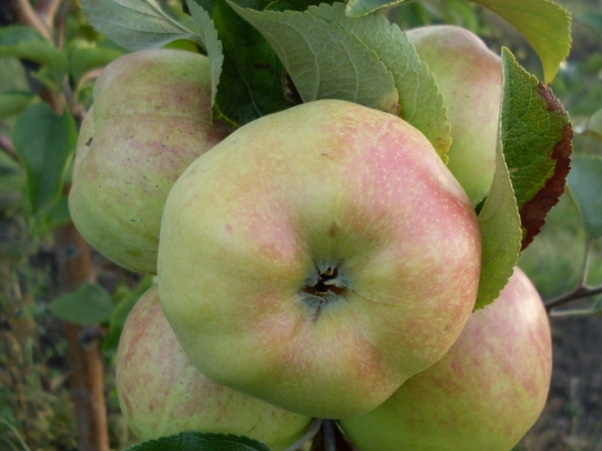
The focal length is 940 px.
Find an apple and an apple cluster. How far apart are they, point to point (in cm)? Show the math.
Apple: at (319, 257), depth ≈ 24.4 cm
Apple cluster: at (309, 266), depth ≈ 24.4 cm
Offset in the image plane ≈ 0.3 cm
Depth offset = 24.4 - 24.4 = 0.0 cm
Total distance = √(offset in the image plane² + depth offset²) = √(0.3² + 0.0²) = 0.3 cm
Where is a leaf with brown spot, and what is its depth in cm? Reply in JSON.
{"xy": [534, 144], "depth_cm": 25.8}
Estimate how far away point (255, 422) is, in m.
0.301
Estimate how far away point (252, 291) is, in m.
0.236
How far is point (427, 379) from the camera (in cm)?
29.8
